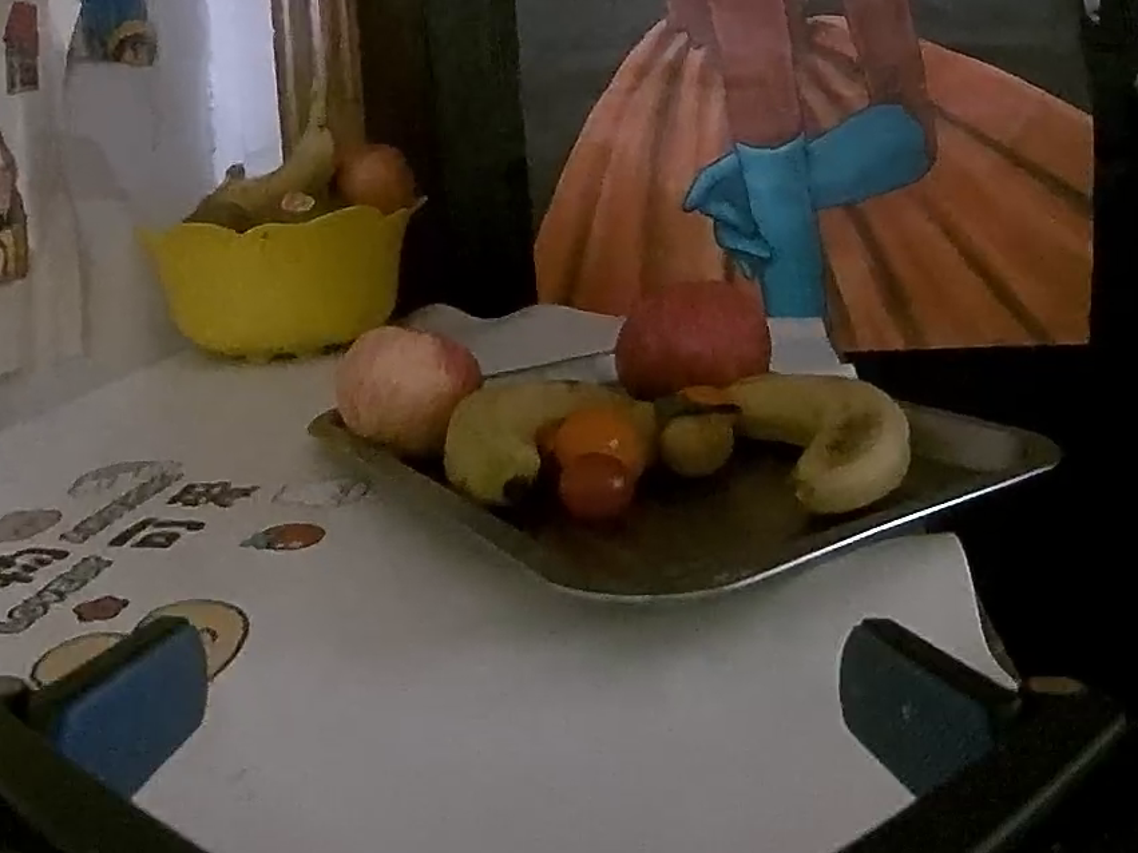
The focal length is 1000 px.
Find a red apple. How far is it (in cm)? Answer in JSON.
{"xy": [696, 332], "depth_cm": 42.9}
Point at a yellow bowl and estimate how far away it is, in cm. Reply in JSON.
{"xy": [280, 289], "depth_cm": 65.3}
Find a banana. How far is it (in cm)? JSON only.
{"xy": [844, 421], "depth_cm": 32.3}
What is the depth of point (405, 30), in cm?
93.2
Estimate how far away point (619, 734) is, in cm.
22.0
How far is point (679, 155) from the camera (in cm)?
97.4
